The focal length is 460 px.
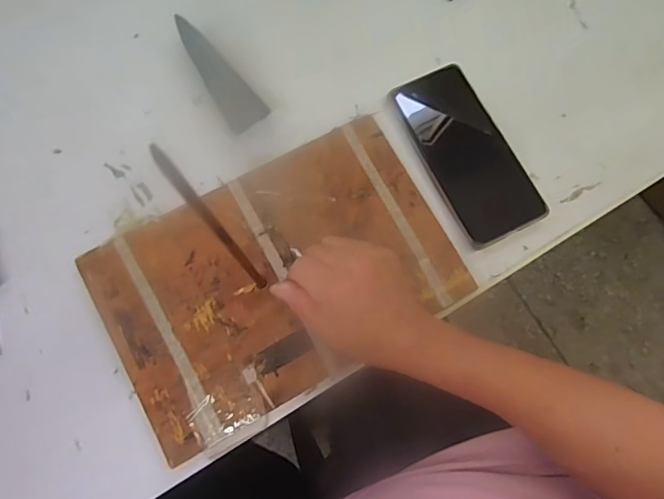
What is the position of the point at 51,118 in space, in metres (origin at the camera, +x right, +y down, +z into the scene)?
(-0.250, -0.117, 0.406)

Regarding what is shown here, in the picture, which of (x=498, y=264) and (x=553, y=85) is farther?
(x=553, y=85)

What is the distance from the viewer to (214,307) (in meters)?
0.36

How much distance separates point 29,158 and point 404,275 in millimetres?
336

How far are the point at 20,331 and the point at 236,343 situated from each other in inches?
6.91

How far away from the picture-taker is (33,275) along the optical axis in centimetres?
37.3

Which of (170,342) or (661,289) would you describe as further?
(661,289)

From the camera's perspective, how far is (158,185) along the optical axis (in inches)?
15.50

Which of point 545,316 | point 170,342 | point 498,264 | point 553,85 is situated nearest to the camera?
point 170,342

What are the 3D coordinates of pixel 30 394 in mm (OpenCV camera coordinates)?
(-234, 113, 354)

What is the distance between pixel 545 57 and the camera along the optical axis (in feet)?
1.46

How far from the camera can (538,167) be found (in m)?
0.41

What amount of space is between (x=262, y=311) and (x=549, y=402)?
21.2 centimetres

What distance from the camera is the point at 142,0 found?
0.43 meters

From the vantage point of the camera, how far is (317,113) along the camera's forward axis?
405 mm

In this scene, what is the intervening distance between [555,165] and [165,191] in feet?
1.14

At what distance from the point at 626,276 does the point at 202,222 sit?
1.22m

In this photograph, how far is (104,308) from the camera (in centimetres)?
35.4

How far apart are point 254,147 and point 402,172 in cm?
13.1

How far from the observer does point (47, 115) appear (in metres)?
0.41

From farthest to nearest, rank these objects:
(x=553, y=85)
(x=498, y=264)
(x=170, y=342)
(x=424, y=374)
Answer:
(x=553, y=85) → (x=498, y=264) → (x=170, y=342) → (x=424, y=374)

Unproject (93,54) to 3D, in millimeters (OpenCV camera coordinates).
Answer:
(-221, -180, 422)

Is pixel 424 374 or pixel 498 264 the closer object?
pixel 424 374
